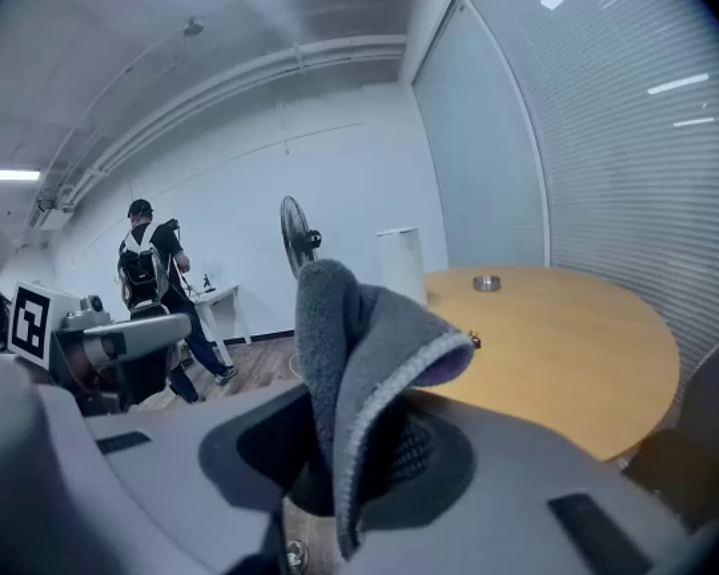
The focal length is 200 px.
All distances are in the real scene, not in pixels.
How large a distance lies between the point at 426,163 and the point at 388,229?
0.807 metres

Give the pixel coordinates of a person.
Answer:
[149, 272]

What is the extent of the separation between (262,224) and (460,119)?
2023mm

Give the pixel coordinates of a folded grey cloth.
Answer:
(362, 350)

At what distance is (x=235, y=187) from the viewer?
1.823 meters

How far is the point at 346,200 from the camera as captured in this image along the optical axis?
1.914m

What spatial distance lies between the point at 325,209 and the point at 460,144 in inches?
52.71

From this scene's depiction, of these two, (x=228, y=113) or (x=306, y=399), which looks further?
(x=228, y=113)

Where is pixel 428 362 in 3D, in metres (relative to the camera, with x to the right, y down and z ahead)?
(0.028, 0.031, 0.078)

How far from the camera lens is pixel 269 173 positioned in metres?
1.814

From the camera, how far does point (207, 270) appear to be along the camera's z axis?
2.025 m

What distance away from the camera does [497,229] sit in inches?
44.03

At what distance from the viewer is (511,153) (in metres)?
0.800

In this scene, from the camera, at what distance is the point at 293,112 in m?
1.661

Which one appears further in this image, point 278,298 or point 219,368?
point 278,298

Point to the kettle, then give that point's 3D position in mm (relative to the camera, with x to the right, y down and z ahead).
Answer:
[401, 266], at (123, -60, 580)

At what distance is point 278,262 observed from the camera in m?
2.045

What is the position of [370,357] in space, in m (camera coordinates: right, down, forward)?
(0.005, 0.029, 0.082)

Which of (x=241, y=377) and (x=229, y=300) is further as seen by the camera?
(x=229, y=300)

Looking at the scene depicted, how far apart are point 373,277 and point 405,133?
157.2 centimetres
